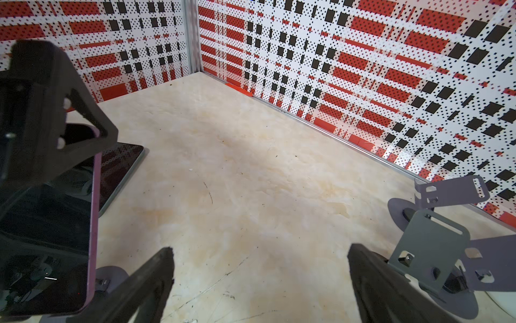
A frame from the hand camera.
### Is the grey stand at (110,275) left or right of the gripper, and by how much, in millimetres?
186 millimetres to the left.

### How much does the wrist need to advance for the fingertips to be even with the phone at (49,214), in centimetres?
~5.3 centimetres.

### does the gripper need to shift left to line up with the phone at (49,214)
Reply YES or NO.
YES.

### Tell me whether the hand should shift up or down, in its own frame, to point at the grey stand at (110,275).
Down.

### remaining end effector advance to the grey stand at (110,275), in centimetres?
~7.9 centimetres.

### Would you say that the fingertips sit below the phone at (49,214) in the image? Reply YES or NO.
YES.

